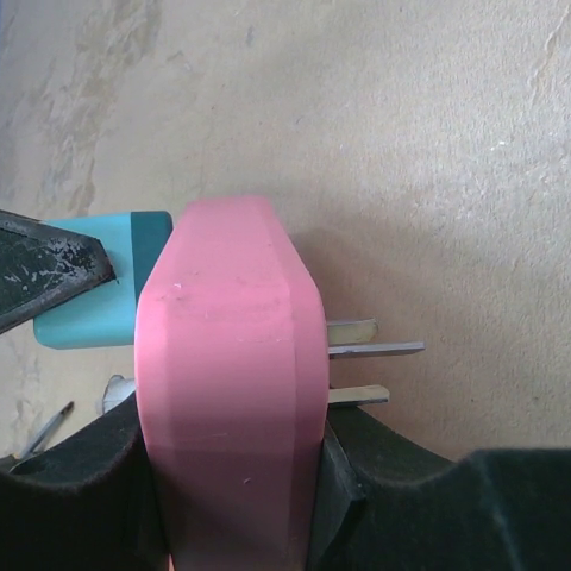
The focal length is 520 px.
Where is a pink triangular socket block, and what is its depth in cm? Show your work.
Location: (232, 347)
Endpoints: (137, 384), (328, 382)
Size in pixels = sqrt((328 - 137)**2 + (384 - 382)**2) = 191 px
Actual size ~ 3.0 cm
Distance from the camera = focal length * actual size / size in pixels = 520 * 3.0 / 191 = 8.2 cm
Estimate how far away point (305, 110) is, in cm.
21.8
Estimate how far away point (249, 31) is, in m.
0.253
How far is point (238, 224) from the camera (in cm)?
12.5
